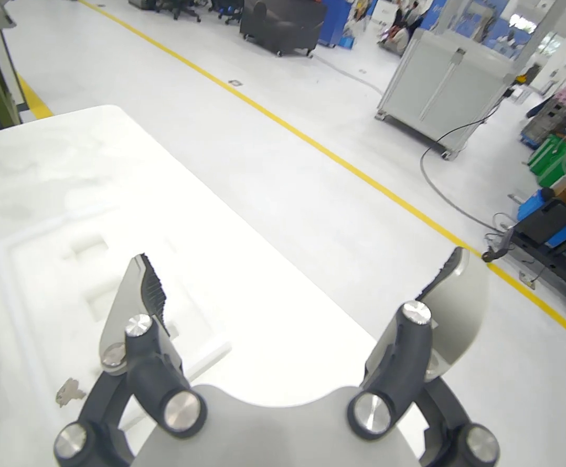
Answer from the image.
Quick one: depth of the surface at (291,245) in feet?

~4.2 ft.

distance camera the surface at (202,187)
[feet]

~1.8 ft.

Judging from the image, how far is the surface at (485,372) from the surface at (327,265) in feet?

~3.0 ft.

